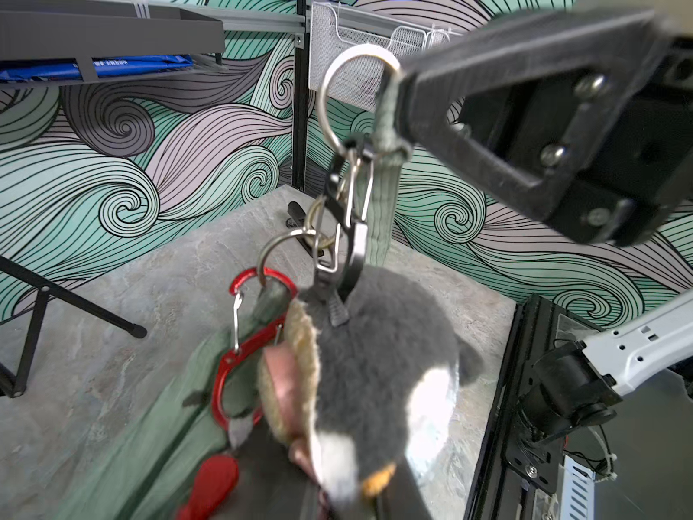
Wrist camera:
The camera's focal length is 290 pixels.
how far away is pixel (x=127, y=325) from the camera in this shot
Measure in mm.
443

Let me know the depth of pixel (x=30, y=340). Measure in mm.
357

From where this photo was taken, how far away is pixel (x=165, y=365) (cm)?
44.8

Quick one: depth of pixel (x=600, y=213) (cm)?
11.6

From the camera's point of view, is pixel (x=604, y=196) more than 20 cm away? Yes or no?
No

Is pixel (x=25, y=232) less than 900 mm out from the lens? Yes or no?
Yes

